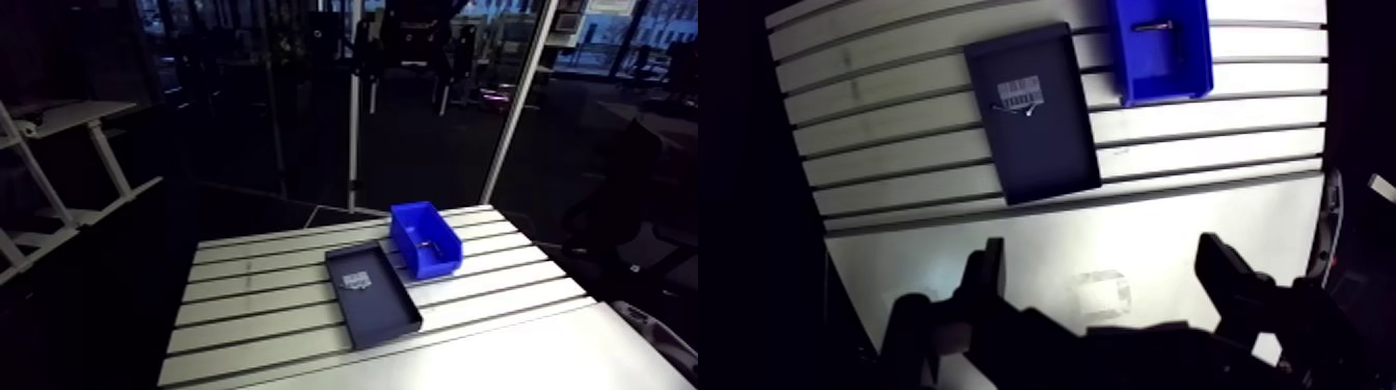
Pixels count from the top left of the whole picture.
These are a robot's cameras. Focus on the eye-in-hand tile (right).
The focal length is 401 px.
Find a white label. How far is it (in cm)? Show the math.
Position in the image: (1018, 87)
Edges: (1000, 99), (1040, 89)
Span in the image = √((1040 - 1000)² + (99 - 89)²) = 41 px
Real span ≈ 5.1 cm
Distance from the camera = focal length · real span / span in the image = 401 · 5.1 / 41 = 49.9 cm
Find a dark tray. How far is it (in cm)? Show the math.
Position in the image: (1046, 155)
Edges: (984, 127), (1086, 103)
Span in the image = √((1086 - 984)² + (127 - 103)²) = 105 px
Real span ≈ 12.9 cm
Distance from the camera = focal length · real span / span in the image = 401 · 12.9 / 105 = 49.3 cm
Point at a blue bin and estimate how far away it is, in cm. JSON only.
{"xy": [1162, 92], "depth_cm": 44.8}
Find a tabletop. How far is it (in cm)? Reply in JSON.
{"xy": [1167, 228], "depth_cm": 54.8}
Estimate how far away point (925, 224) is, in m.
0.557
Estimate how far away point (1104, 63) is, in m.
0.466
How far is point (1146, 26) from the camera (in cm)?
43.4
